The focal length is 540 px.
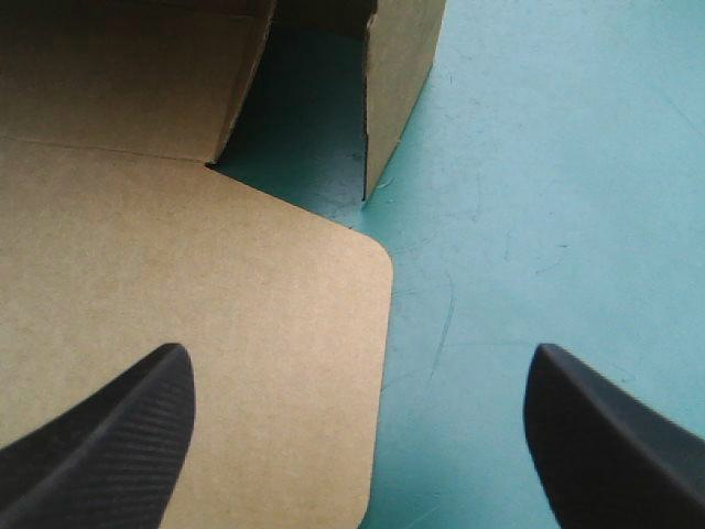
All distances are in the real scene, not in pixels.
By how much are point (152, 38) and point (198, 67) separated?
0.033m

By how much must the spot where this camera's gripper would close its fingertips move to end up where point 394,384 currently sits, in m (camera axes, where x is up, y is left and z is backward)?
(-0.030, -0.017, -0.110)

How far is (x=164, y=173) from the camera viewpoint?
267 mm

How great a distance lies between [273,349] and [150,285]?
0.208 ft

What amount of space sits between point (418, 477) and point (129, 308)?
0.142 metres

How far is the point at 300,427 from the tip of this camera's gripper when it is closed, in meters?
0.113

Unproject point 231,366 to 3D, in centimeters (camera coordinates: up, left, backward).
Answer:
(-5.4, 5.1, -23.2)

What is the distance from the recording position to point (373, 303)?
24.4cm

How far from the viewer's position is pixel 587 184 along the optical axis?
27.1cm

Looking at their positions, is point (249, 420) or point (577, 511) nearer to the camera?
point (577, 511)

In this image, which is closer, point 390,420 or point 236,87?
point 390,420

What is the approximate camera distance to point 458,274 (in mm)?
252

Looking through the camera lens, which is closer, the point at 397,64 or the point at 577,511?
the point at 577,511

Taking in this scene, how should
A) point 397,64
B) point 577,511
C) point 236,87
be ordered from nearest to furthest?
point 577,511 → point 397,64 → point 236,87

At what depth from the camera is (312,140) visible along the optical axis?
27.9 centimetres

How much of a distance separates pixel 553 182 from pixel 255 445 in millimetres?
185

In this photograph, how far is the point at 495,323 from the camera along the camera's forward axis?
0.798 ft

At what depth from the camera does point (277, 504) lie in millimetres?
213

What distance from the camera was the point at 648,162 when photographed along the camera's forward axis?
0.276m

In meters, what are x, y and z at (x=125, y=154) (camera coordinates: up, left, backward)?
(0.042, 0.112, -0.270)

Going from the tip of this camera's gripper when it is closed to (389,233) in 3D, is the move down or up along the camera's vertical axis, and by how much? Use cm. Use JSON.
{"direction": "up", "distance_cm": 3.5}

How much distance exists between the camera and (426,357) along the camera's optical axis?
23.7 cm

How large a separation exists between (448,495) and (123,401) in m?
0.164

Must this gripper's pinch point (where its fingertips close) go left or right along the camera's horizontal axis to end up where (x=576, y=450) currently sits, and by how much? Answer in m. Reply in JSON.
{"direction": "right", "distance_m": 0.039}

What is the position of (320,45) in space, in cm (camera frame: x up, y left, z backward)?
(10.7, 1.7, -30.2)

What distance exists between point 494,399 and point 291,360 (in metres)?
0.087

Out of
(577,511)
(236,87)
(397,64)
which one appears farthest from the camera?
(236,87)
